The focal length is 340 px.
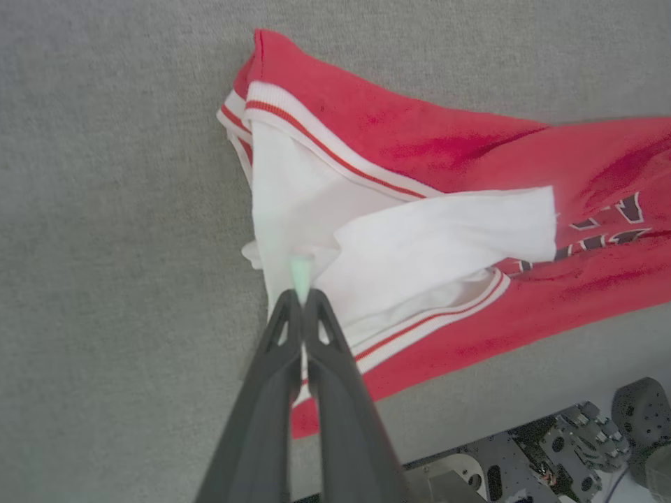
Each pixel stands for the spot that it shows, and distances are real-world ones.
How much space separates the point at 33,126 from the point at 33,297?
0.281ft

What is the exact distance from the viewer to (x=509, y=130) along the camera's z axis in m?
0.219

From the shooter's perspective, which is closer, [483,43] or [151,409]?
[151,409]

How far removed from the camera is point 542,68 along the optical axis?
0.235 meters

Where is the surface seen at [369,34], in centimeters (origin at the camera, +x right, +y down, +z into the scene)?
(2.0, -12.5, 20.1)

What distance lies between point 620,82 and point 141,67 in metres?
0.320

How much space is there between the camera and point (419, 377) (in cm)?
21.5

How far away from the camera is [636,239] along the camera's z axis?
25.7 centimetres

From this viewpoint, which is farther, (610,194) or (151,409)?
(610,194)

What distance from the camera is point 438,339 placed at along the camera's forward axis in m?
0.216

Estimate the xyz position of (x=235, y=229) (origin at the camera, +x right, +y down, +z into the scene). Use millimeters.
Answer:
(-54, -12, 183)

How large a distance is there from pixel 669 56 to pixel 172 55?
1.199ft

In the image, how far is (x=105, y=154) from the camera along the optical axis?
0.541ft

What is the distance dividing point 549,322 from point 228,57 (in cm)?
26.0

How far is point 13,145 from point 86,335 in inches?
3.99

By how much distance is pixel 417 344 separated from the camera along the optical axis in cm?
21.2

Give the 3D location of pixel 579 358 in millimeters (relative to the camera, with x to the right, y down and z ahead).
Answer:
(196, 86, 276)

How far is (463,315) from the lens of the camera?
0.205m

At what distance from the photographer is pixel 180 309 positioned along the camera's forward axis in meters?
0.179

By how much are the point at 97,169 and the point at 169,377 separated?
4.60 inches

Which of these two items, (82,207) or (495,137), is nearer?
(82,207)
